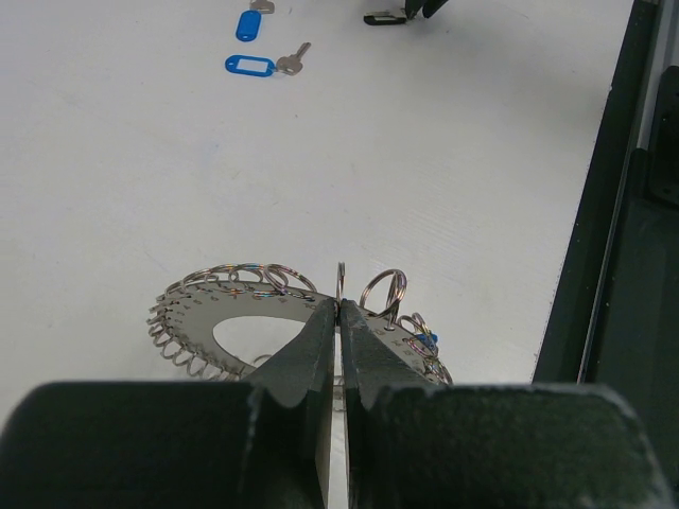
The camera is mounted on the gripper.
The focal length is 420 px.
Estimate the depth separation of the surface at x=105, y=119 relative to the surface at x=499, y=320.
60 mm
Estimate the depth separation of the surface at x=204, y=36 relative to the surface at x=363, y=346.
319 mm
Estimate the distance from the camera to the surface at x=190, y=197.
327 mm
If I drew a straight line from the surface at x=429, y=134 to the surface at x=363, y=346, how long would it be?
319 mm
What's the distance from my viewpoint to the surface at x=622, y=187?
370 mm
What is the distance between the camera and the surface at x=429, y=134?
379 mm
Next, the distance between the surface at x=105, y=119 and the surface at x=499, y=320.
364 mm
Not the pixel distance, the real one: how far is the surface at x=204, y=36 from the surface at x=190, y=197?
202 mm
